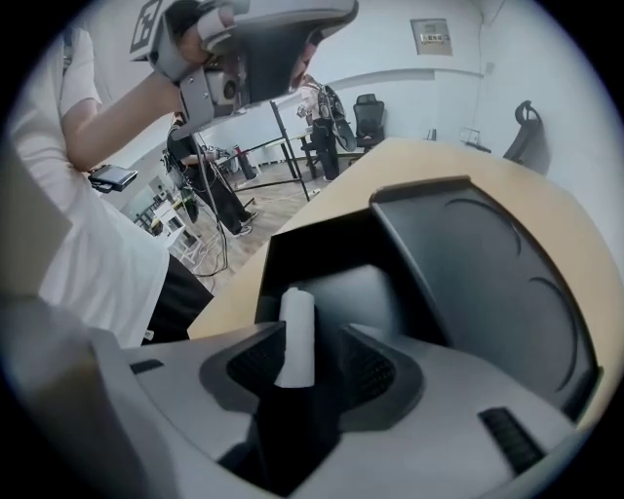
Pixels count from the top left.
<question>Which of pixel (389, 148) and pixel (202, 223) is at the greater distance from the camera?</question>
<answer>pixel (202, 223)</answer>
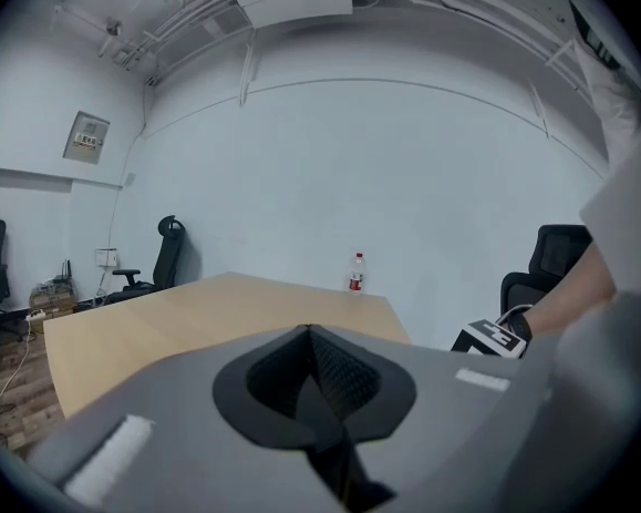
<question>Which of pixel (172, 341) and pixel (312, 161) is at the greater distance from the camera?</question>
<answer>pixel (312, 161)</answer>
